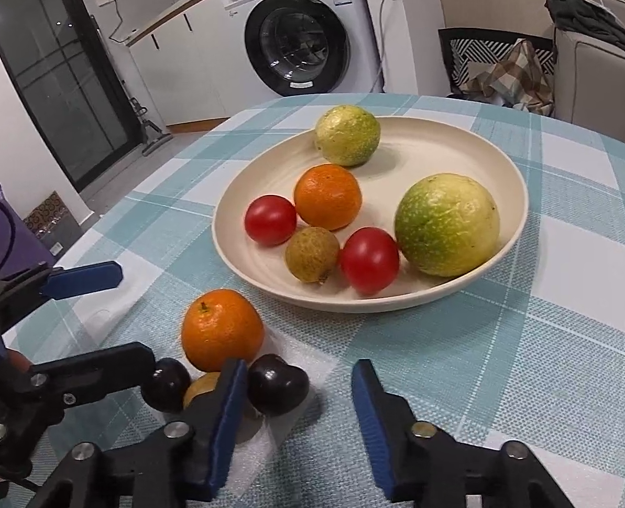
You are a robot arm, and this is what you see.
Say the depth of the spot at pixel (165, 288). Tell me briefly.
19cm or so.
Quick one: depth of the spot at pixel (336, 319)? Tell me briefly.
Depth: 15cm.
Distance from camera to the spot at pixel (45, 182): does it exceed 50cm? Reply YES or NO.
YES
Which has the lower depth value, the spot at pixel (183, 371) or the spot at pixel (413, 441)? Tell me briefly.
The spot at pixel (413, 441), it seems.
